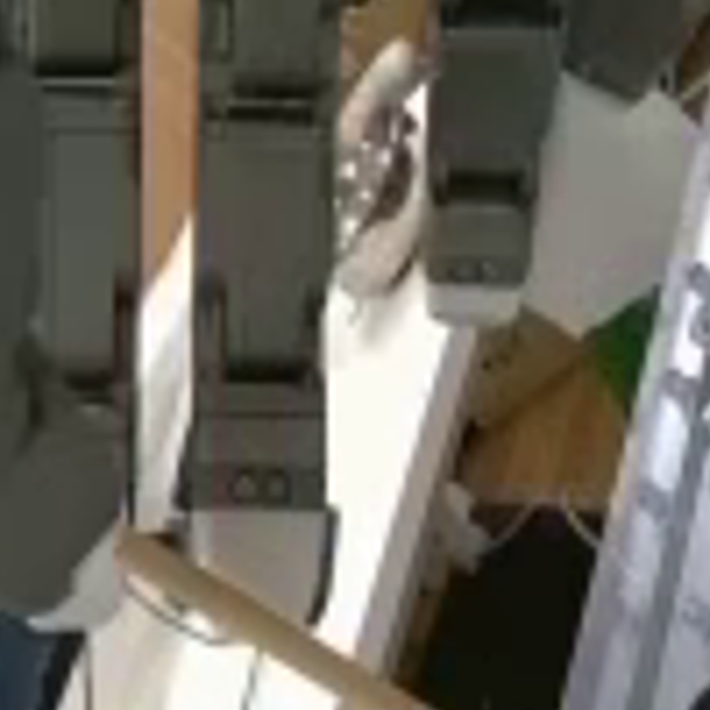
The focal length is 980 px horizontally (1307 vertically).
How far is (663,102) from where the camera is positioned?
74.3 centimetres

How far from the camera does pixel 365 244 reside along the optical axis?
27.08 inches

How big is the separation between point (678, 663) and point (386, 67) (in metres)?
2.485

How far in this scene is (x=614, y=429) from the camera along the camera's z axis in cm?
152.8

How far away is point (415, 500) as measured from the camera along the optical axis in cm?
57.2

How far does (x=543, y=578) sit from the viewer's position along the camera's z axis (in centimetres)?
90.0

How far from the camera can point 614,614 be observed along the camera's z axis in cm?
26.0

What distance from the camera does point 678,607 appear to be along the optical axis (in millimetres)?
245

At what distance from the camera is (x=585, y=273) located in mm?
700

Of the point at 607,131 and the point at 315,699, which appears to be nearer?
the point at 315,699

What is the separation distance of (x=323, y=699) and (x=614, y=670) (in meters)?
0.318

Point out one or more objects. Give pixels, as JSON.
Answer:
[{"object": "chopstick", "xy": [365, 692]}]

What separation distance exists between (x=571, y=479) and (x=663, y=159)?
893 mm

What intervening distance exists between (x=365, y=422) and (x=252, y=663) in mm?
147

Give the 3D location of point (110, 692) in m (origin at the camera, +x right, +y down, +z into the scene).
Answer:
(-0.260, 0.270, 1.008)

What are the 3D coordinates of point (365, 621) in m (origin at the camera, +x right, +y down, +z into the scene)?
(0.005, 0.112, 0.547)

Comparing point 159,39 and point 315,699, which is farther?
point 159,39

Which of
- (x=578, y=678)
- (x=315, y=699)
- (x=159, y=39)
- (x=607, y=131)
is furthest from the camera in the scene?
(x=159, y=39)
